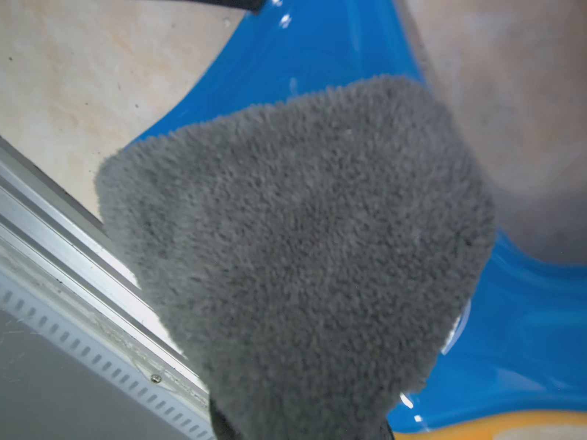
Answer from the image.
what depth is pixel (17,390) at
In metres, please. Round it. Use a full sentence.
The estimated depth of pixel (17,390) from the camera is 0.28 metres.
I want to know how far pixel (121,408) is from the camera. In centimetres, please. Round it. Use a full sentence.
The camera is separated from pixel (121,408) by 27 centimetres.
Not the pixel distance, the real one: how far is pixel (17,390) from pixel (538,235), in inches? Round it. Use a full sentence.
The direct distance between pixel (17,390) and pixel (538,235) works out to 20 inches.
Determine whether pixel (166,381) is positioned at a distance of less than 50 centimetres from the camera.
Yes.
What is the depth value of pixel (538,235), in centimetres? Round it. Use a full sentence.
The distance between the lens and pixel (538,235) is 15 centimetres.
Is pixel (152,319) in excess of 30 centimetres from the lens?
No.
